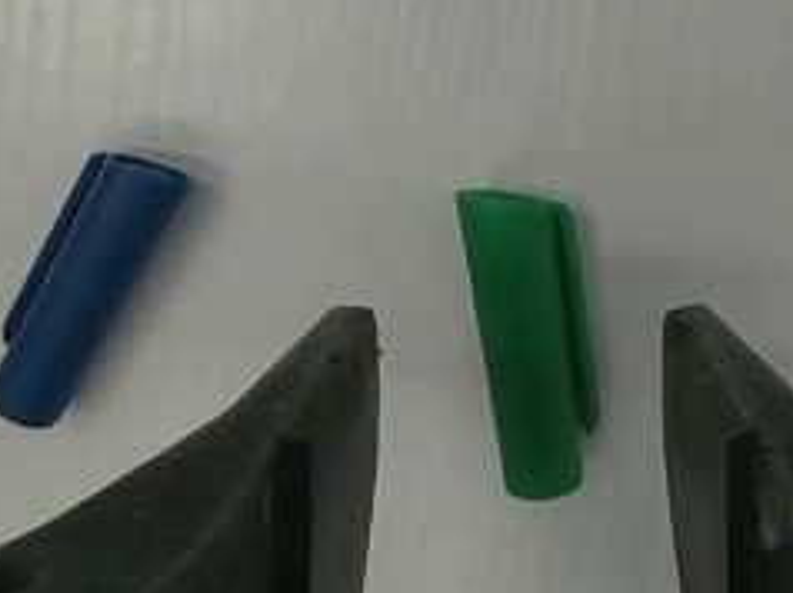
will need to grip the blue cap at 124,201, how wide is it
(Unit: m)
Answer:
0.013
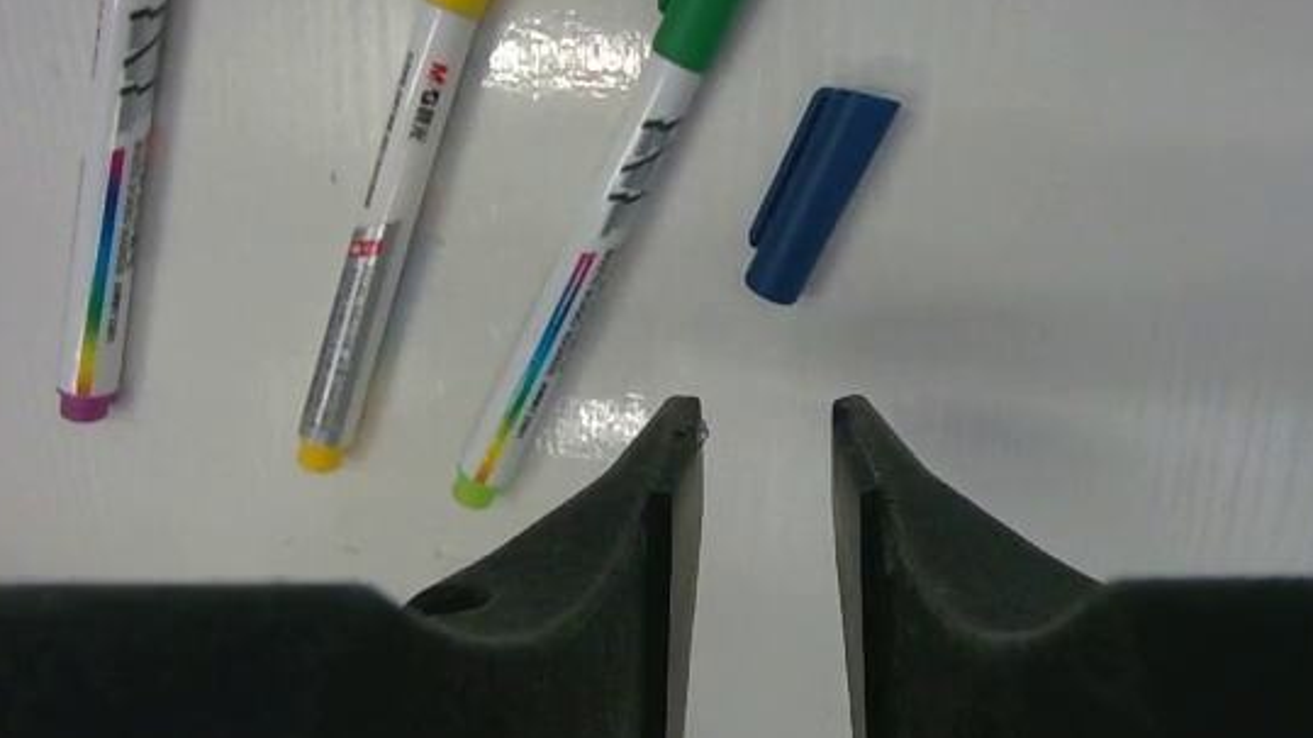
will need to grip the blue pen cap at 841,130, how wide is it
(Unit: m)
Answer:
0.014
